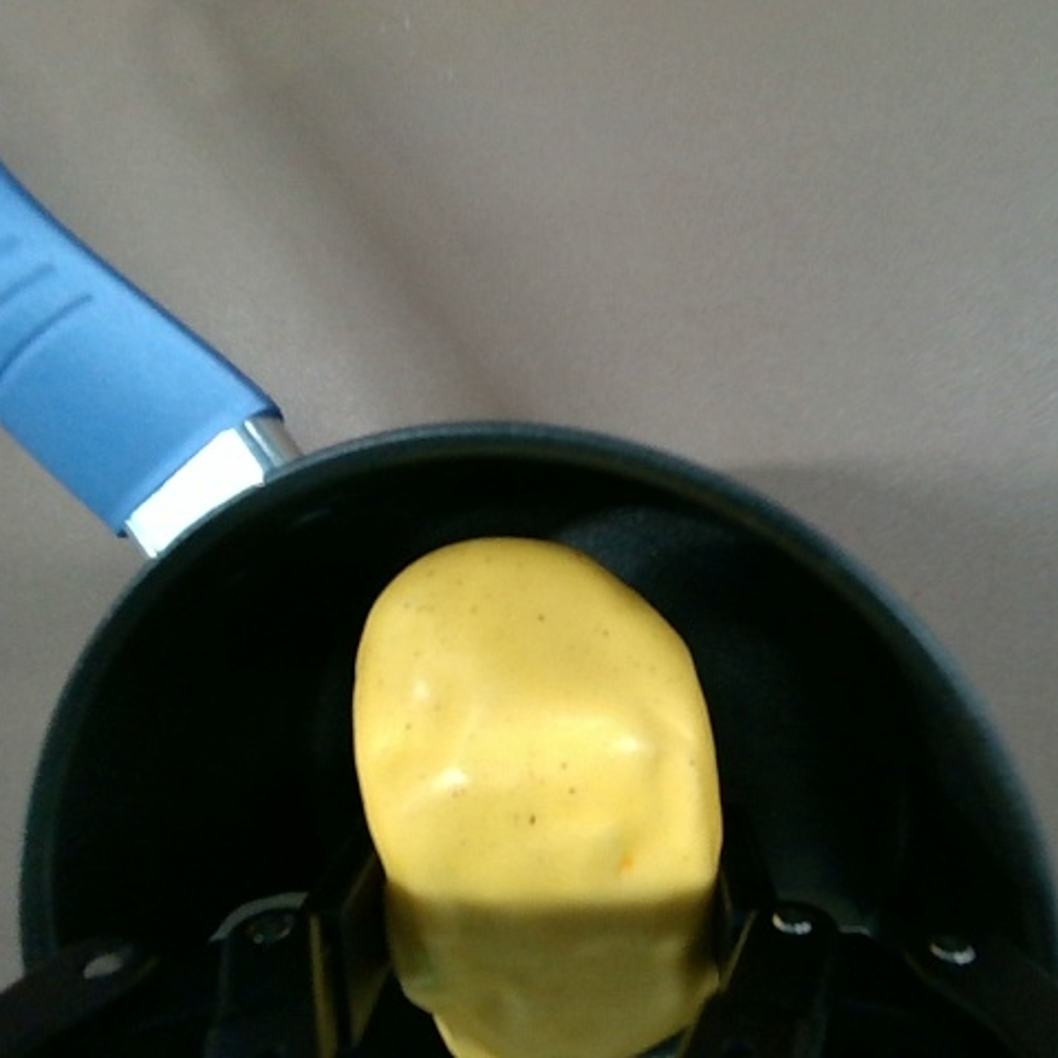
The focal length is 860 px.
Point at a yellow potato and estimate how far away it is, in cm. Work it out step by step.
Position in the image: (536, 772)
Opposite edges: (366, 815), (717, 783)
Size in the image = √((717 − 366)² + (815 − 783)²) = 352 px
Actual size ≈ 5.4 cm
Depth = focal length × actual size / size in the image = 860 × 5.4 / 352 = 13.2 cm
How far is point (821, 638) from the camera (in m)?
0.188
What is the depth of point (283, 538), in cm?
14.6
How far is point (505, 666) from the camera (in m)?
0.130
